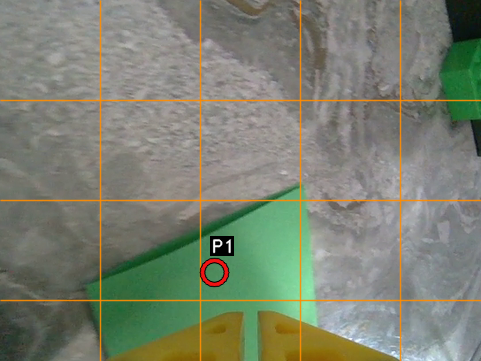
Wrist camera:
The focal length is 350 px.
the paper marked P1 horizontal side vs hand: left
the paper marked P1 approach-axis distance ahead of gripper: 3.2 centimetres
